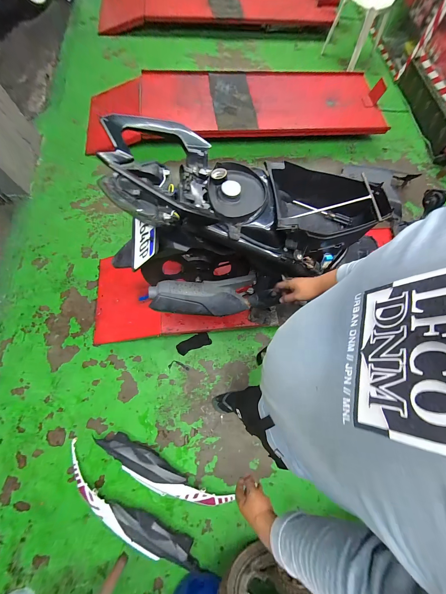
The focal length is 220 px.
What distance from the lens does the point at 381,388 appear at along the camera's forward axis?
16.2cm

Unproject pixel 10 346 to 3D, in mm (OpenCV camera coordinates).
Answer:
(-1278, 306, 1345)

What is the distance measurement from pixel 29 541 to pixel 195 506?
815 millimetres

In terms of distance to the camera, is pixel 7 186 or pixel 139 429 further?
pixel 7 186

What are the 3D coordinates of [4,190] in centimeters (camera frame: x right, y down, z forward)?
(-162.9, -77.7, 174.3)

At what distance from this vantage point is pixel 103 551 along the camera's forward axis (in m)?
1.028

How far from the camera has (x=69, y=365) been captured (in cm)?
130.8

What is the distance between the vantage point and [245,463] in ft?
3.741

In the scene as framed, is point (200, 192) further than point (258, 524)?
Yes

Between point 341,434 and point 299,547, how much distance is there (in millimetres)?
313

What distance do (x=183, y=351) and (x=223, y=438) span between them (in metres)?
0.534

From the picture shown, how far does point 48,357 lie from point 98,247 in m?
0.792

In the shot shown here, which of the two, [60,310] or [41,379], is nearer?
[41,379]

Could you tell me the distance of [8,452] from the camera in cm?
115.6

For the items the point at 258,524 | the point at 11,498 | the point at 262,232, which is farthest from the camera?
the point at 11,498

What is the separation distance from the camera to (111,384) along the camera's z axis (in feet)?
4.178

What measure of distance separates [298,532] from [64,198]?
229.7cm

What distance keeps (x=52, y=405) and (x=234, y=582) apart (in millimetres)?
1207

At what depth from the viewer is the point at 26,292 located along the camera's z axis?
4.906 ft

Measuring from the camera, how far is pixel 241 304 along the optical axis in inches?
38.38

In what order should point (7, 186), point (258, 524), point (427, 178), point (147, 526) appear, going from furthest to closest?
point (427, 178)
point (7, 186)
point (147, 526)
point (258, 524)

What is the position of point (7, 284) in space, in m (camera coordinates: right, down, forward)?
(-1.461, -0.073, 1.541)

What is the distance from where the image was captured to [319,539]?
307 mm
